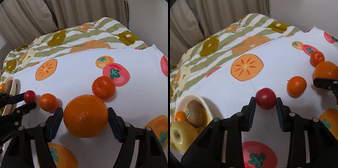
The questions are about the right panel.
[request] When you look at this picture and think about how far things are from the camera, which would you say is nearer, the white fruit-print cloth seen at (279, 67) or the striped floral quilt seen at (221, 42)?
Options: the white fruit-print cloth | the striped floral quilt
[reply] the white fruit-print cloth
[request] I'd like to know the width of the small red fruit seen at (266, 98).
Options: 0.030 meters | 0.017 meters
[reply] 0.030 meters
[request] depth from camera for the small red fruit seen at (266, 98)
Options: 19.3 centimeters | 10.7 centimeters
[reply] 10.7 centimeters
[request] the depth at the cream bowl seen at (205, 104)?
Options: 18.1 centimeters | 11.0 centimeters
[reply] 11.0 centimeters
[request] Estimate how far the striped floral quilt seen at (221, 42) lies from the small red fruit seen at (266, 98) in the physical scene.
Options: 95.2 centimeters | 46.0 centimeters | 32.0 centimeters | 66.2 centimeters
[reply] 66.2 centimeters
